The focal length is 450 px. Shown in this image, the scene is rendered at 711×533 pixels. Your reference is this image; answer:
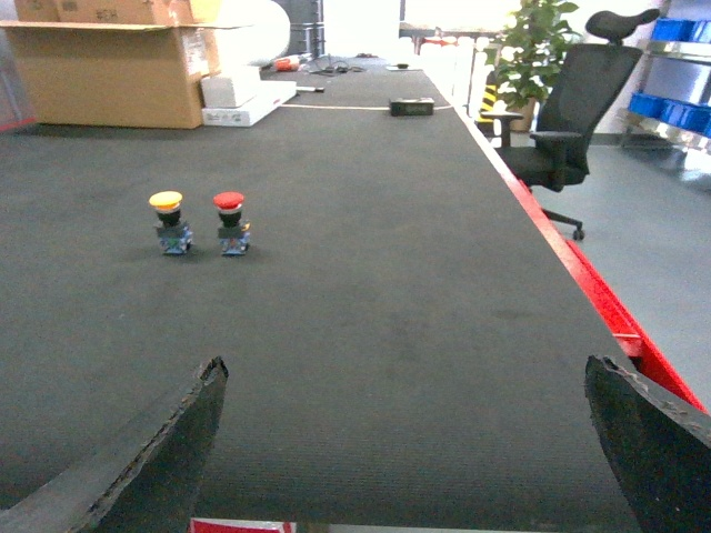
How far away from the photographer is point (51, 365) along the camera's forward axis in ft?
1.372

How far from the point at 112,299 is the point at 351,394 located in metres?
0.311

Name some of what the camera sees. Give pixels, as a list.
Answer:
- office chair [556,121]

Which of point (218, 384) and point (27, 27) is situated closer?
point (218, 384)

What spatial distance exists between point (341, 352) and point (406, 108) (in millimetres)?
1121

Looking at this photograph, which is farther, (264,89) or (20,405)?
(264,89)

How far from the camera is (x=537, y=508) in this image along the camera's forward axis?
1.124ft

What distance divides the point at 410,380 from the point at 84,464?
356 millimetres

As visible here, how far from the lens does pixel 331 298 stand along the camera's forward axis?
51.8 centimetres

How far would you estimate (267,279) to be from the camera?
550 millimetres

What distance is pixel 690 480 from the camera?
74 millimetres

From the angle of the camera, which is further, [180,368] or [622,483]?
[180,368]

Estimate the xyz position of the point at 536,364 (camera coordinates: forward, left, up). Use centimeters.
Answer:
(42.6, -16.5, -8.5)

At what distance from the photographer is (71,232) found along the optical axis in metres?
0.658

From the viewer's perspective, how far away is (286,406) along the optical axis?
0.380 m

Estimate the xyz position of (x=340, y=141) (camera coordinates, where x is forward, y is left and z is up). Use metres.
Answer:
(1.115, 0.057, 0.338)

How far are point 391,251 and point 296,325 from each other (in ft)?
0.678

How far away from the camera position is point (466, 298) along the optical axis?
522mm
